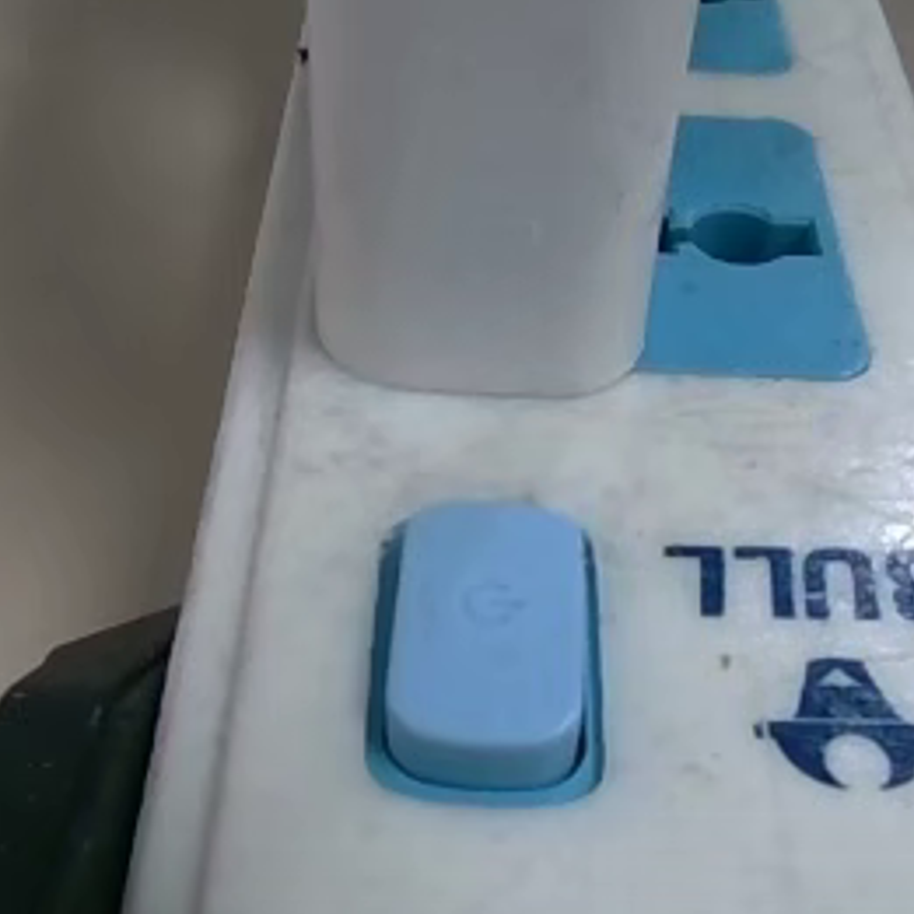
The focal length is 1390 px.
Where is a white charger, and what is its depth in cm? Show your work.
Location: (513, 43)
Endpoints: (306, 43), (688, 43)
Span in pixels = 688 - 306 = 382 px
Actual span ≈ 2.3 cm
Depth = focal length * actual span / span in pixels = 1390 * 2.3 / 382 = 8.4 cm
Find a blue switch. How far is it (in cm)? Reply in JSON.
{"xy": [485, 642], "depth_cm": 7.7}
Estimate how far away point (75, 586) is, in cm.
11.7
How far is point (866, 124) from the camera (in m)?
0.12
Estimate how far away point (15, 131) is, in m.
0.16
